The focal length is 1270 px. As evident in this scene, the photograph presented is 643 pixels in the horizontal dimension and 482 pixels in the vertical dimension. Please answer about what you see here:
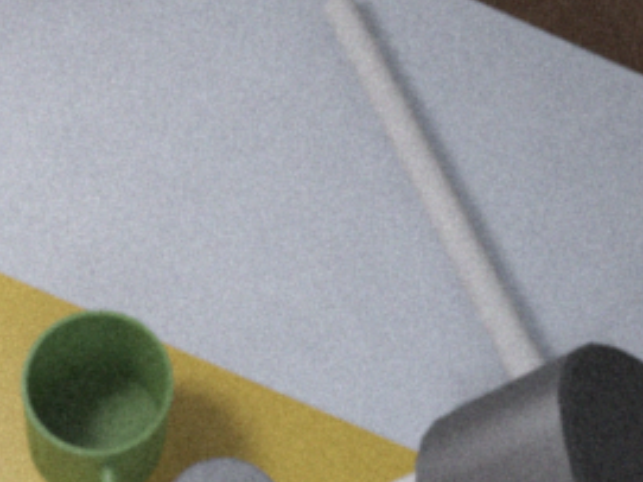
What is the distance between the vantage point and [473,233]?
0.862 meters

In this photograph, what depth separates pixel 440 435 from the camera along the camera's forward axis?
315 millimetres

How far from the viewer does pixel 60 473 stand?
2.378ft

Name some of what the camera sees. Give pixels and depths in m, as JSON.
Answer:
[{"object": "hammer", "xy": [435, 191], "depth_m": 0.872}, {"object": "mug", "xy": [96, 407], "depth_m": 0.784}]

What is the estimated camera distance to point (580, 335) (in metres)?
0.868

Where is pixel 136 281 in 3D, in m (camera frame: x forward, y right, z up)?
(0.834, -0.123, -0.026)

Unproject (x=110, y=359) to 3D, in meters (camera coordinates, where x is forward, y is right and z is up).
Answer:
(0.779, -0.130, -0.072)

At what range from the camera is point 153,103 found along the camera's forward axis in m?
0.897

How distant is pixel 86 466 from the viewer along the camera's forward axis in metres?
0.700

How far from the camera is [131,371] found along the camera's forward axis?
2.575 ft

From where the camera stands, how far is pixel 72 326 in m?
0.724
